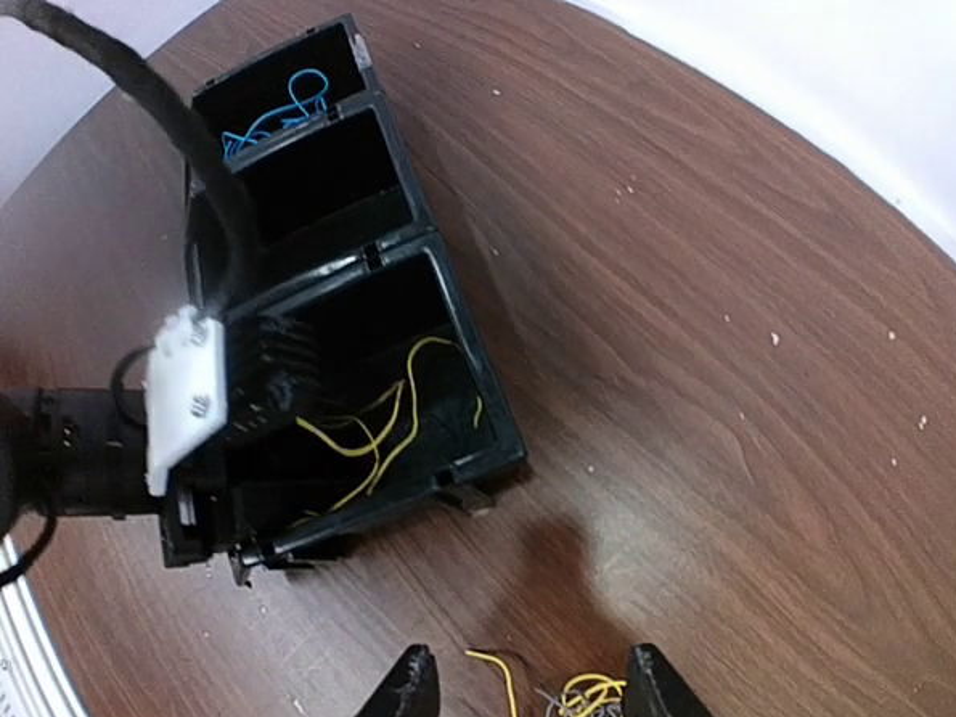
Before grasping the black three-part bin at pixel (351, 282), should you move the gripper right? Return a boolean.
false
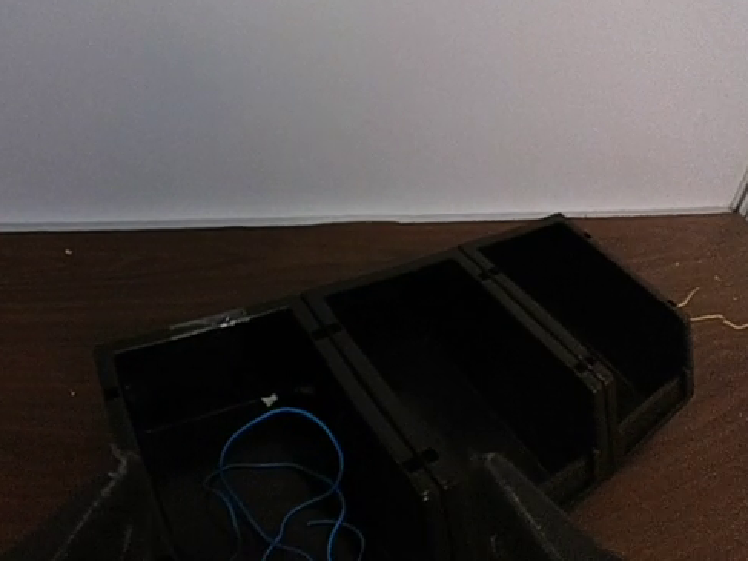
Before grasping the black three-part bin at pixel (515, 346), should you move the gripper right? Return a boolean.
true
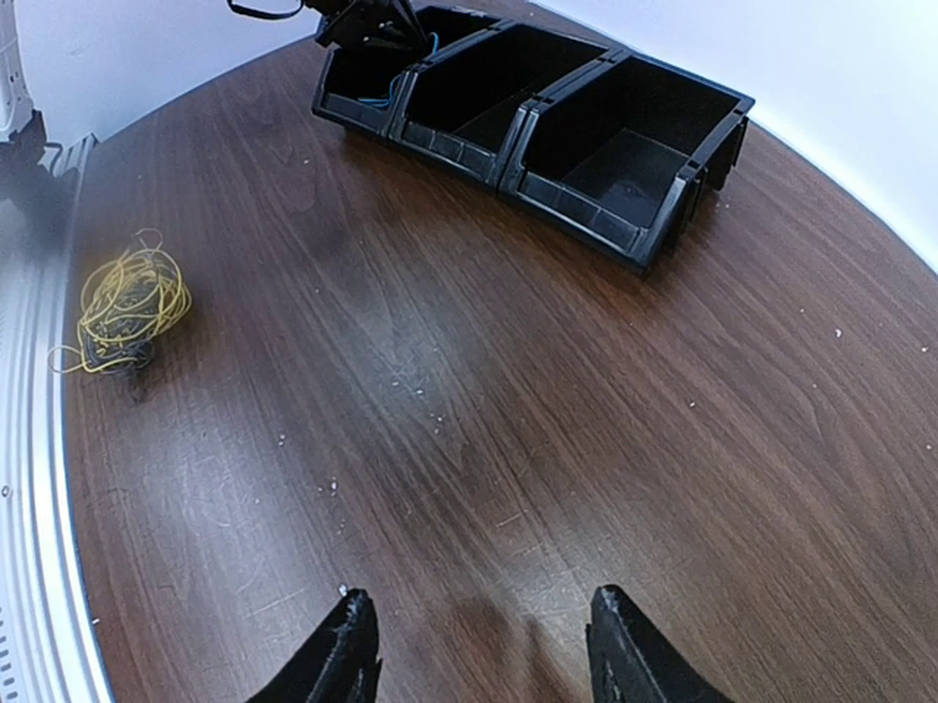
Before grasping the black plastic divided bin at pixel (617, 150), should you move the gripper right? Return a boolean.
true
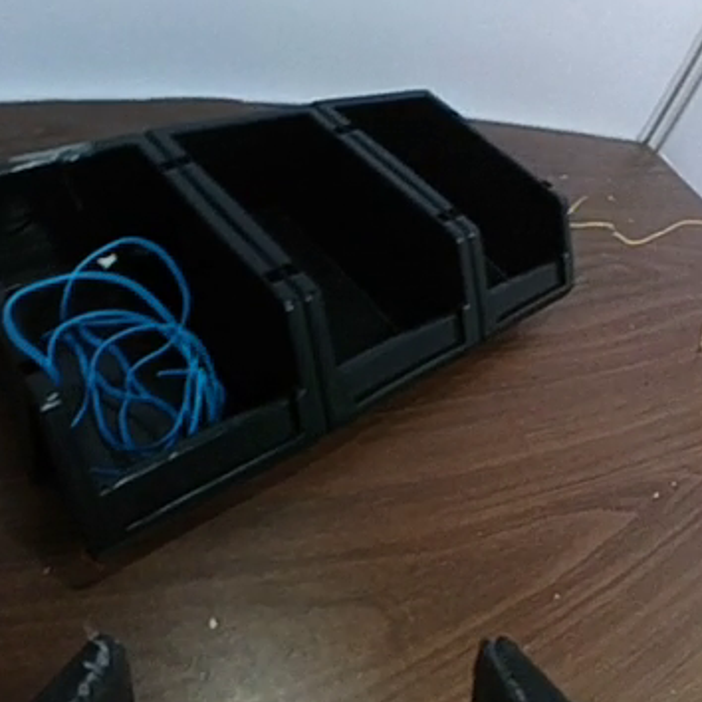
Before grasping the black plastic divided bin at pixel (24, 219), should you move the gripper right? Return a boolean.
false
